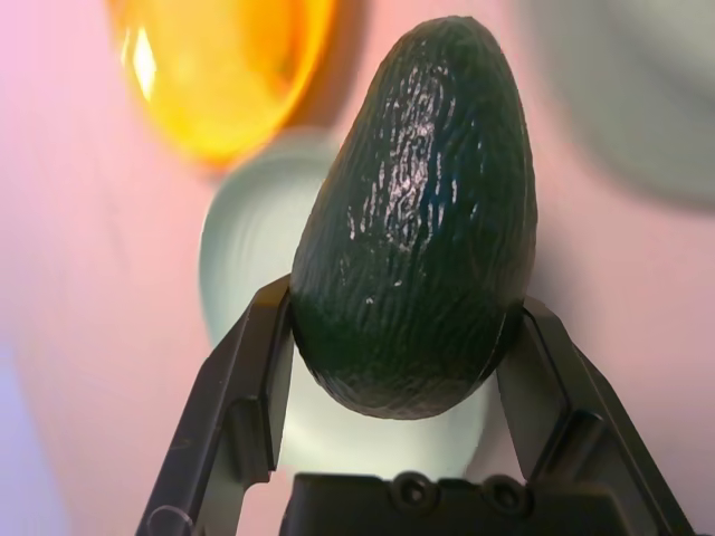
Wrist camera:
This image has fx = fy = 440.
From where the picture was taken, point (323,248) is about 9.5 cm away.
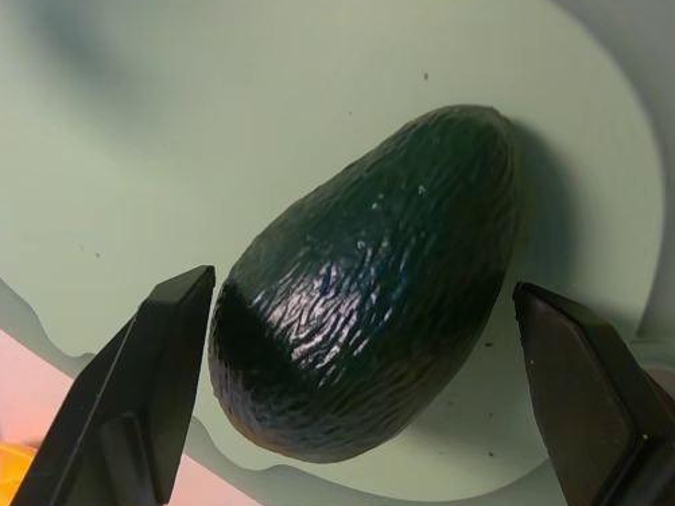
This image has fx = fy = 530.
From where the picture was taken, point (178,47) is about 15.6 cm away.
